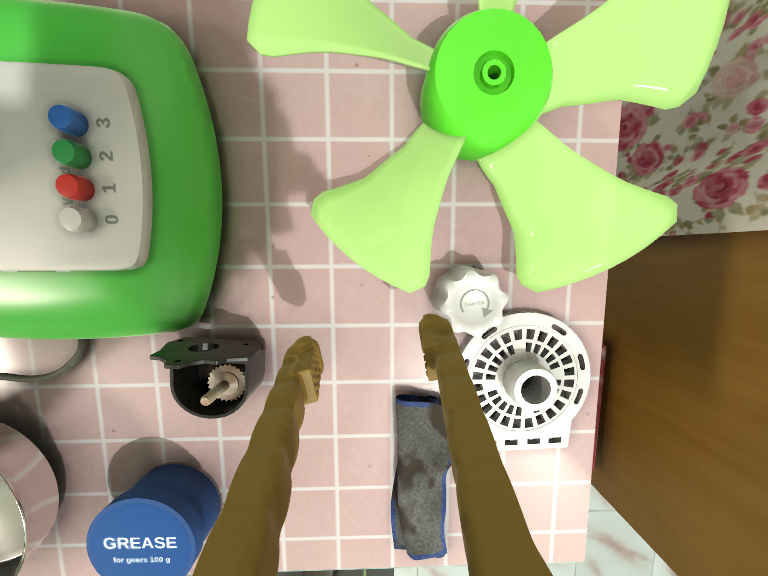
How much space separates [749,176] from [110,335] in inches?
30.01

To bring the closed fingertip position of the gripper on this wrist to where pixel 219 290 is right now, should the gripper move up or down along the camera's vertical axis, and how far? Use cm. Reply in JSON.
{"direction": "up", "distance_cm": 3.3}

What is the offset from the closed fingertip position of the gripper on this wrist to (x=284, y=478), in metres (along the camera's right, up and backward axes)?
(-0.021, -0.020, 0.089)

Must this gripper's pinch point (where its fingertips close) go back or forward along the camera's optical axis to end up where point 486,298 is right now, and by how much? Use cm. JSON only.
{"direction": "forward", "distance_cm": 3.3}

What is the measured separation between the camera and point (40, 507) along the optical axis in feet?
0.68

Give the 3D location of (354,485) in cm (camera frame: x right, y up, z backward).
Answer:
(-2.6, -17.1, -24.2)

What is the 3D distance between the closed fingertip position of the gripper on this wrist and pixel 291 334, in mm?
88

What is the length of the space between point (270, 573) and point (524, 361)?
21.2 centimetres

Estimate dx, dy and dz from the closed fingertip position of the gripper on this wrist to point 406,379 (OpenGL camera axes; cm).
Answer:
(2.7, -4.1, -6.3)

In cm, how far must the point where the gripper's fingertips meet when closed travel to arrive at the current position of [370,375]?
7.3

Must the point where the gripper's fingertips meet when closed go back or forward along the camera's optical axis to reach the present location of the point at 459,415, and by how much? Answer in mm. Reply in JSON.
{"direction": "back", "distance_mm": 85}

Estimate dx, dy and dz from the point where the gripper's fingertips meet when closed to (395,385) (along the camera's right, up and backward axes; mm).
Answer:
(18, -46, -64)

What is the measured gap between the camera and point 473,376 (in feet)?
0.77

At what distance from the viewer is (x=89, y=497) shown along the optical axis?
0.24m

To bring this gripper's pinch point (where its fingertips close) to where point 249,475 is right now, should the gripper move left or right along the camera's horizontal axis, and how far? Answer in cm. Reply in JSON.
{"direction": "left", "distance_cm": 2.9}

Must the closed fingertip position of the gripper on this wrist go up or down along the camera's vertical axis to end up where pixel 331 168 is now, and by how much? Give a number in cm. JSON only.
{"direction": "up", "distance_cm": 12.6}

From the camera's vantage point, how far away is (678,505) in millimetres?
519

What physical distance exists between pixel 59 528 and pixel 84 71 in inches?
14.02

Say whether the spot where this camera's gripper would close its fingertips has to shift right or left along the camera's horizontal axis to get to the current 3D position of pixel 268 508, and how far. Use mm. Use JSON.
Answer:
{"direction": "left", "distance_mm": 20}

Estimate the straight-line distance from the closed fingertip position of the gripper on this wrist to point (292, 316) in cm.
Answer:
8.7
